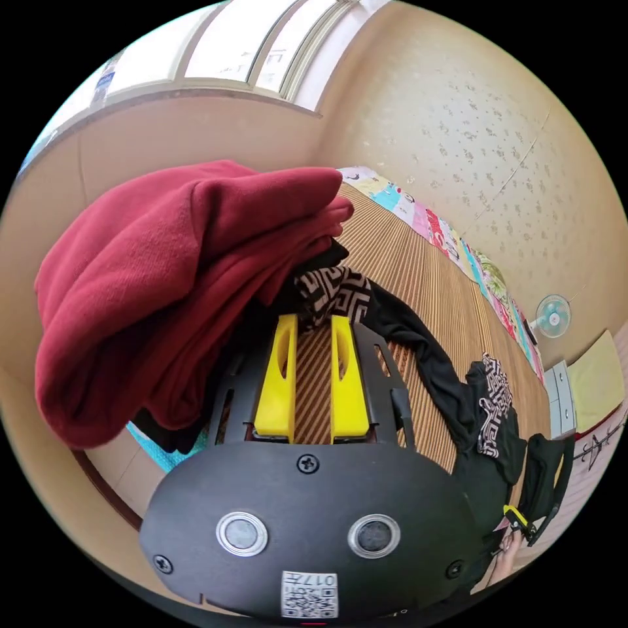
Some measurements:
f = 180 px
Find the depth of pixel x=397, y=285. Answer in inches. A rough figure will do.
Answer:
17 in
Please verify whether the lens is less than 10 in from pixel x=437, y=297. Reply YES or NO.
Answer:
NO
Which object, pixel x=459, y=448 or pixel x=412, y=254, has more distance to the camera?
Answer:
pixel x=412, y=254
